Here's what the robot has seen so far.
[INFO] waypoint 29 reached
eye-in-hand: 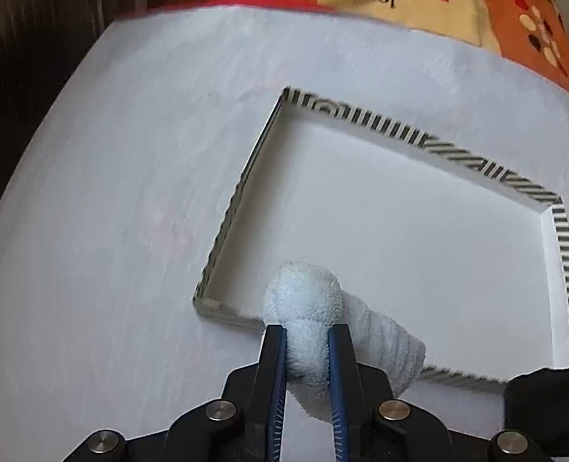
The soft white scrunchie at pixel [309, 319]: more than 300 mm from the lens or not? No
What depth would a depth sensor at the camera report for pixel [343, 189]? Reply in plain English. From the lens, pixel [343, 189] is about 341 mm away.
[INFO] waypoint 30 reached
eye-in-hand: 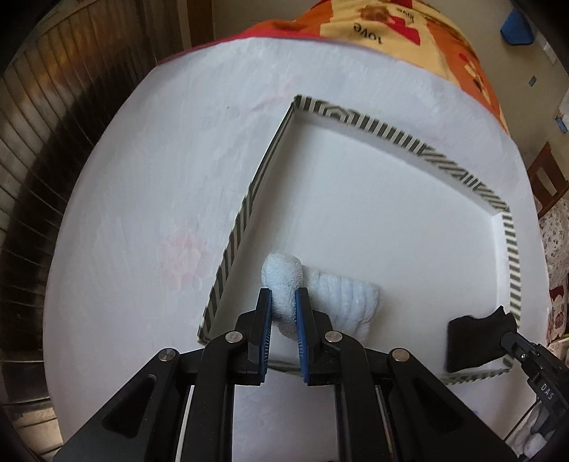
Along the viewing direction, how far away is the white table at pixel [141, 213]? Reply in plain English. By my estimate, the white table at pixel [141, 213] is 161 mm from the camera.
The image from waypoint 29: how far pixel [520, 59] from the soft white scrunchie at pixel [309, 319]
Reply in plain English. The segment joining pixel [520, 59] and the soft white scrunchie at pixel [309, 319] has a length of 523 mm.
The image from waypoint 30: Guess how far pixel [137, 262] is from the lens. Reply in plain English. The camera is separated from pixel [137, 262] by 148 mm.
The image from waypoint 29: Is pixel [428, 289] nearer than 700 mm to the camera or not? Yes
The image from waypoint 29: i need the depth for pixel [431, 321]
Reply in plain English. Along the camera's viewing axis, pixel [431, 321] is 287 mm out.
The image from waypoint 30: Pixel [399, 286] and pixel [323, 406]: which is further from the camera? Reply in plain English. Seen from the camera, of pixel [399, 286] and pixel [323, 406] the further one is pixel [399, 286].
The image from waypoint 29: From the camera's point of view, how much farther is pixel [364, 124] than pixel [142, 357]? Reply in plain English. The extra depth of pixel [364, 124] over pixel [142, 357] is 121 mm.
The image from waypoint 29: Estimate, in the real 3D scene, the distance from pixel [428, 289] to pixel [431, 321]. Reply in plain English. Between pixel [428, 289] and pixel [431, 321], the distance is 29 mm.
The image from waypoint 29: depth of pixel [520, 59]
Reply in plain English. The z-distance from the camera to pixel [520, 59] is 429 mm.
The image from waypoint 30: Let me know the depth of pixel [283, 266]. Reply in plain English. The distance from the camera to pixel [283, 266] is 126 mm.
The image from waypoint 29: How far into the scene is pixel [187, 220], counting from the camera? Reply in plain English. Pixel [187, 220] lies at roughly 299 mm from the camera.
